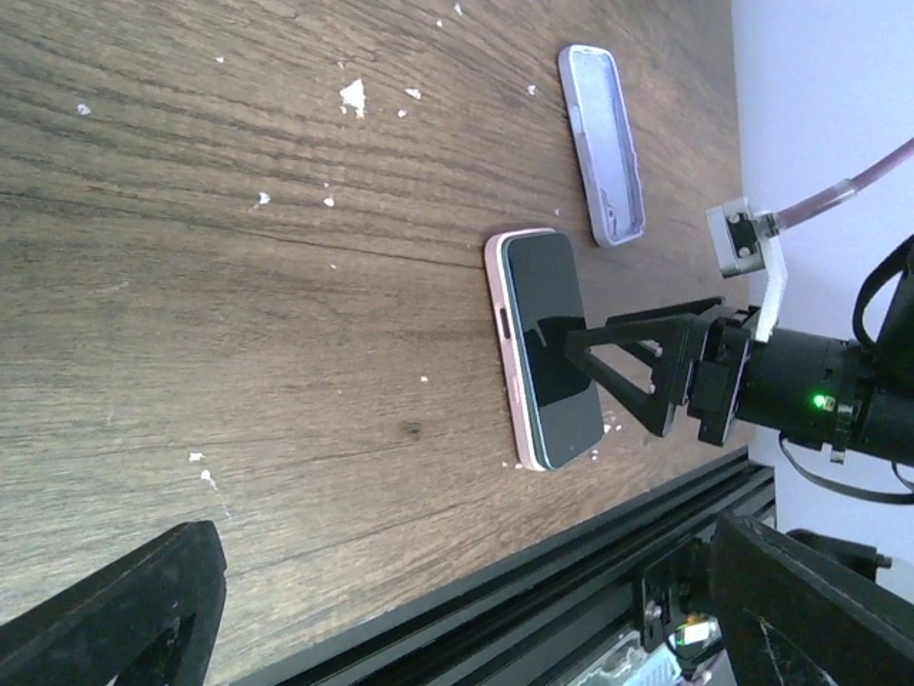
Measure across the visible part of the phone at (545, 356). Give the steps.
Physical size ≈ 15.3 cm
Opposite edges: (524, 231), (564, 463)
Size in pixels = sqrt((564 - 524)^2 + (463 - 231)^2) = 235 px
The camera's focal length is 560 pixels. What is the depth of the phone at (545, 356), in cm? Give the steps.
Depth = focal length * physical size / size in pixels = 560 * 15.3 / 235 = 36.5 cm
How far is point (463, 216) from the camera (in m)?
0.330
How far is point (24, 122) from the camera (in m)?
0.179
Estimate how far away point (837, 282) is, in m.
0.694
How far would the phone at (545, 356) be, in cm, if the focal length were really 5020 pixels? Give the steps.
Depth = focal length * physical size / size in pixels = 5020 * 15.3 / 235 = 326.8 cm
